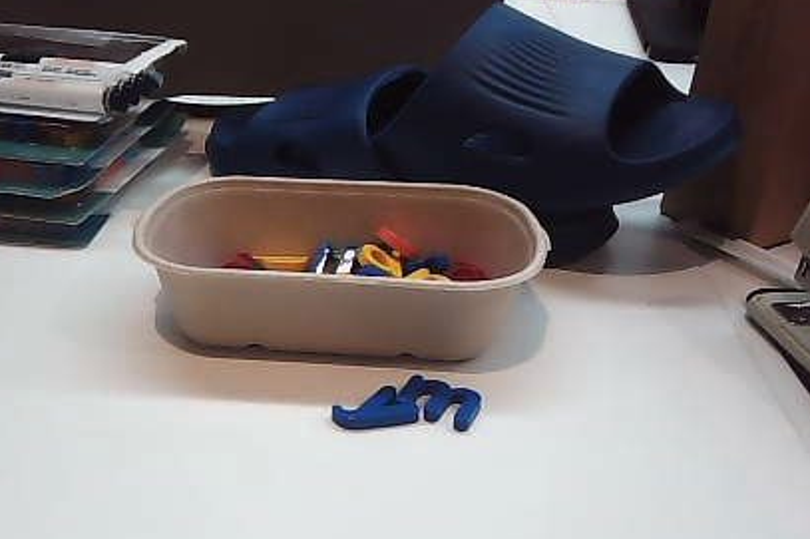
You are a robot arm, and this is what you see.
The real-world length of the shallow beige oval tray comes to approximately 172 millimeters.
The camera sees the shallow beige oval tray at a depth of 397 millimeters.
